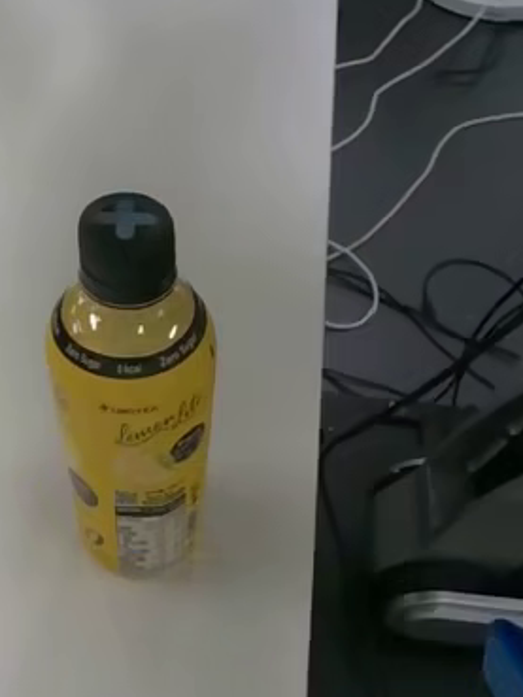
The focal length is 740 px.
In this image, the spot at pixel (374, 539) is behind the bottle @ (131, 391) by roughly 62.3 cm.
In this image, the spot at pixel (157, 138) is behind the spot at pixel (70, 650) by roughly 27.2 cm.
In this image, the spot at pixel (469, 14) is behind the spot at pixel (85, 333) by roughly 211.2 cm.
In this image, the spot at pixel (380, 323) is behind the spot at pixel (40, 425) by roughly 111.2 cm.
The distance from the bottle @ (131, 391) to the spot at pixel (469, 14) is 242.6 cm.
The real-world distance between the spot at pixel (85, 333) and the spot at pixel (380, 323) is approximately 132.3 cm.
